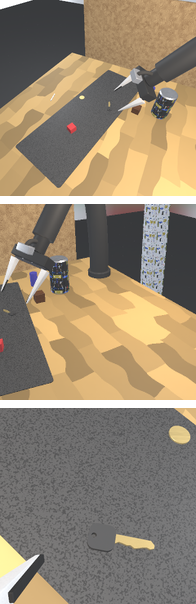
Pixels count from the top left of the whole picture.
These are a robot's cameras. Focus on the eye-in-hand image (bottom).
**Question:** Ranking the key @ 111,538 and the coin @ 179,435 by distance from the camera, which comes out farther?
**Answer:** The coin sits farther back.

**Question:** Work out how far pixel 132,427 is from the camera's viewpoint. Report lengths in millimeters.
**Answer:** Pixel 132,427 sits about 244 mm away.

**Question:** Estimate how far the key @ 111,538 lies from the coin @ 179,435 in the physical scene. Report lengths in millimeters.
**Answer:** Roughly 135 mm in a straight line.

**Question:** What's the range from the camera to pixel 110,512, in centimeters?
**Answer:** I'd say 20.0 cm.

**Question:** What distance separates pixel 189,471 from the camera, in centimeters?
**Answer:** Roughly 22.9 cm from the viewpoint.

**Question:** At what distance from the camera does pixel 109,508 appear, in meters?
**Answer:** Roughly 0.201 m.

